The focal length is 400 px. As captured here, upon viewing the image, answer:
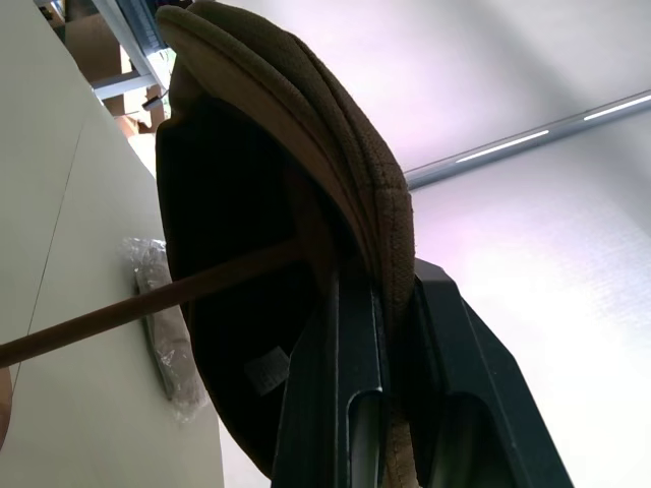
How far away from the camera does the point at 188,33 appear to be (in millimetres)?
100

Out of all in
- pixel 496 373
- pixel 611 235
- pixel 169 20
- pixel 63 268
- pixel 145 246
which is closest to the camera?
pixel 496 373

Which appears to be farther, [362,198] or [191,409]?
[191,409]

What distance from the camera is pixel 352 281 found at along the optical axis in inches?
2.86

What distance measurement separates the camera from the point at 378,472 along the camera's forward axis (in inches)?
2.47

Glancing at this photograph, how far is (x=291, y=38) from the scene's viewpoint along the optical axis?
0.087 metres

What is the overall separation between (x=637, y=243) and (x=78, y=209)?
0.975 meters

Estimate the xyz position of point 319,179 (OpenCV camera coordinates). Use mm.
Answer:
(0, -13, 83)

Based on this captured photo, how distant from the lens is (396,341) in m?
0.071

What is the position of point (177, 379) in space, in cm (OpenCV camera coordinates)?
(-18.1, 17.2, 50.5)

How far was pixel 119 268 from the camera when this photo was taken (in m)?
0.520

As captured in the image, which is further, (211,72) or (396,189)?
(211,72)

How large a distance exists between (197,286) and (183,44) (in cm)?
7.6

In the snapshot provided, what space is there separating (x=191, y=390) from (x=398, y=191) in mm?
526

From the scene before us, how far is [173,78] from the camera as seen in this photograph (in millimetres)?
146

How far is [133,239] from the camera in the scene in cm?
59.3

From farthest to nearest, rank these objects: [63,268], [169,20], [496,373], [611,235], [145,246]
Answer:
1. [611,235]
2. [145,246]
3. [63,268]
4. [169,20]
5. [496,373]

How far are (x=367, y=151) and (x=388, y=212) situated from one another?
1.2 cm

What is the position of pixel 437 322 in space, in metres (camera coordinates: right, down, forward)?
(0.019, 0.013, 0.065)

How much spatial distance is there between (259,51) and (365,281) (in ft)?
0.184

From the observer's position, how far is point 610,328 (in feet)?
2.307

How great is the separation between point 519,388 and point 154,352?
0.535 m

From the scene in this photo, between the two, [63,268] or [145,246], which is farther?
[145,246]
